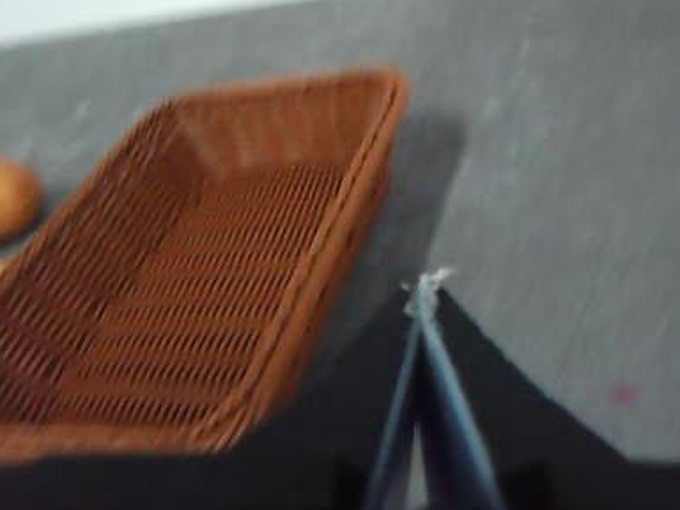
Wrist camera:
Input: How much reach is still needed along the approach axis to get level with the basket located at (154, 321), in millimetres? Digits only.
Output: 264
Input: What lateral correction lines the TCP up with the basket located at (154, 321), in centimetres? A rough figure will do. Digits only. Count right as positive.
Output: -15
